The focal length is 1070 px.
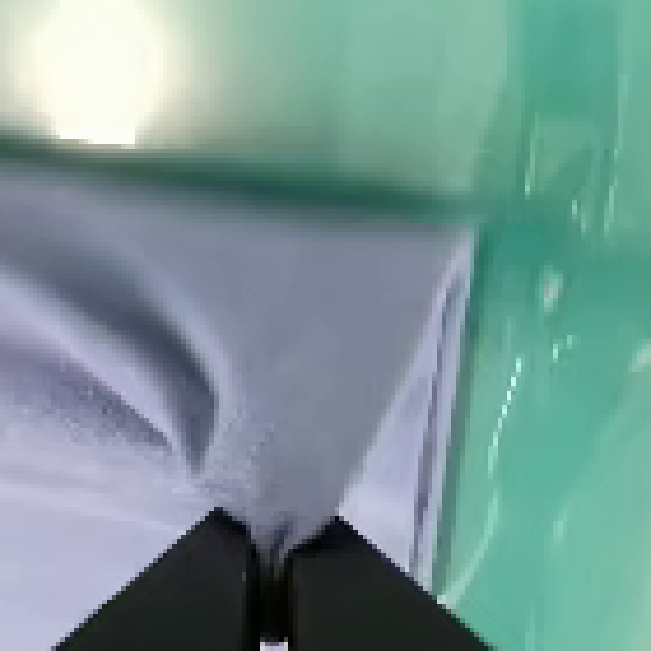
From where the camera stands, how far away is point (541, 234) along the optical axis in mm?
248

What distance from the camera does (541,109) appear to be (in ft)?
0.79

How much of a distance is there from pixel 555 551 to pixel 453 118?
0.11 metres

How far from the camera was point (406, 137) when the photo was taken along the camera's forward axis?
24.6 centimetres

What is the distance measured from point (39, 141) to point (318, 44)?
72 millimetres

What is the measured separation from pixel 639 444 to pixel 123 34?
15.5cm

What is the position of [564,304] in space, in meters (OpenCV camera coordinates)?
(0.054, -0.005, 0.251)

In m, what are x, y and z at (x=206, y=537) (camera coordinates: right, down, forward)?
(-0.016, 0.028, 0.141)

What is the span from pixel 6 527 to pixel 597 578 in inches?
5.95

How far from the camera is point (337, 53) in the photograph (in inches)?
9.61

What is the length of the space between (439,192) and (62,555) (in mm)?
135

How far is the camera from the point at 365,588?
0.412ft

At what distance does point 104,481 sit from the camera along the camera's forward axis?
268mm

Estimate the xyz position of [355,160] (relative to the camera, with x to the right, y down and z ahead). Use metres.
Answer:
(0.007, -0.038, 0.249)

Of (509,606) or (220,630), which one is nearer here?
(220,630)

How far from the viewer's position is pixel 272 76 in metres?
0.25

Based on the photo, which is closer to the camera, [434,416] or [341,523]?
[341,523]

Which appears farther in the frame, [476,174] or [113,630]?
[476,174]

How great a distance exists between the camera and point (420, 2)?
23.9 cm

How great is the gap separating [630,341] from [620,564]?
0.184 ft

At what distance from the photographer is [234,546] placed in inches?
5.46
